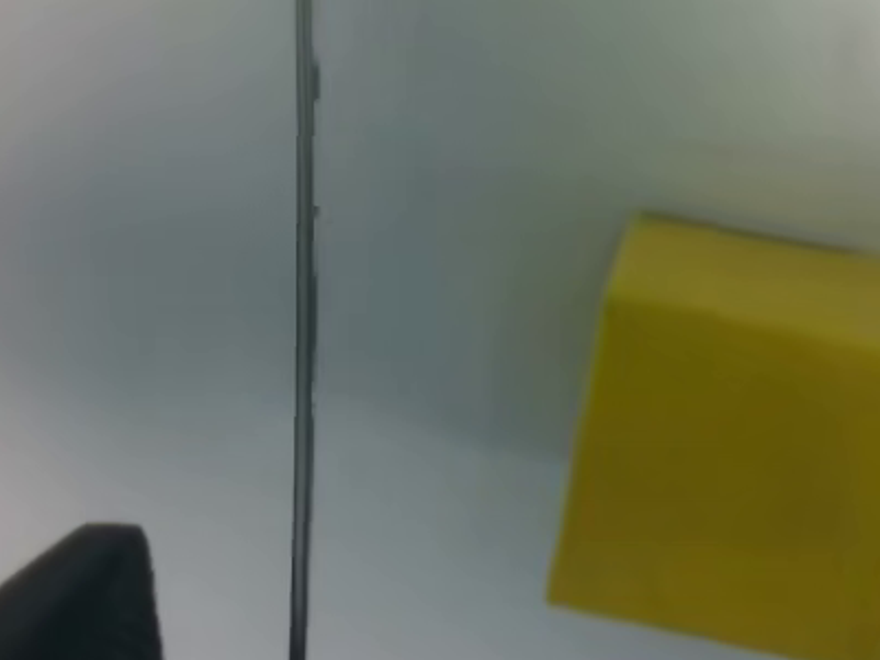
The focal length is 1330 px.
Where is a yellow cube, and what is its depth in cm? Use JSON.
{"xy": [762, 452], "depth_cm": 15.0}
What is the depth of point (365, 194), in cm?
18.7
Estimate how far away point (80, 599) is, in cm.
10.5
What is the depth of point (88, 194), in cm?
19.3
